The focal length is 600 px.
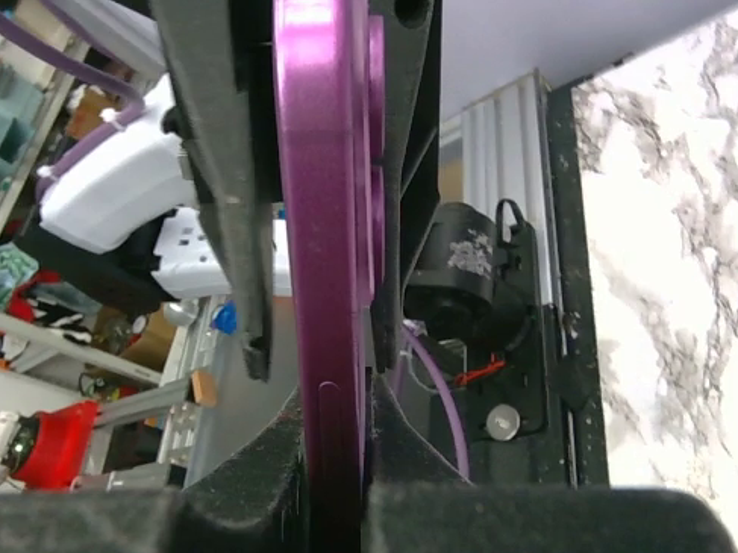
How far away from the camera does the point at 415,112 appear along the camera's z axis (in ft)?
0.516

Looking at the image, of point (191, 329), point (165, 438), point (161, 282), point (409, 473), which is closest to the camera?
point (409, 473)

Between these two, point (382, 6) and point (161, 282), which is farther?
point (161, 282)

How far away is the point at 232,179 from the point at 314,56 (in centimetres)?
7.0

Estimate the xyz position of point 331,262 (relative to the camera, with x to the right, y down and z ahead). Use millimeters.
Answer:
(-5, -2, 74)

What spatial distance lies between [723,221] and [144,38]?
0.628 metres

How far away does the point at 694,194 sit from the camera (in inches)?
18.01

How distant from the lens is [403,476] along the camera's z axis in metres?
0.080

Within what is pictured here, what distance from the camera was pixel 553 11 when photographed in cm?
57.7

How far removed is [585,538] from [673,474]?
1.356 ft

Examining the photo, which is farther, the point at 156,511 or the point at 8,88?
the point at 8,88

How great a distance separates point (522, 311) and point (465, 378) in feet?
0.254

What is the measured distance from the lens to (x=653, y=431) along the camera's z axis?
401 millimetres

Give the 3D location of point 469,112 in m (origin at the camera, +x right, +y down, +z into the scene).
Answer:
(0.114, -0.186, 0.686)

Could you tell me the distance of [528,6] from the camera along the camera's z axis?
0.575 metres

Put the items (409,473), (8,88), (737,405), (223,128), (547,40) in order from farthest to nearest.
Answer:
(8,88) > (547,40) > (737,405) > (223,128) > (409,473)

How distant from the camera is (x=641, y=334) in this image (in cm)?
43.7

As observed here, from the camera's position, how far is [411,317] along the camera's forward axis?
0.448m

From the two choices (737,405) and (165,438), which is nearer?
(737,405)

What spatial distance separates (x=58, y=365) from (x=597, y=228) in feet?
5.872

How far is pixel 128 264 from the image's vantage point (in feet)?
1.552

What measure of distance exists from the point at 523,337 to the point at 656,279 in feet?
0.366

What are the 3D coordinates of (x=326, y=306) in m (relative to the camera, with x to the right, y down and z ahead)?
(-0.005, 0.004, 0.076)
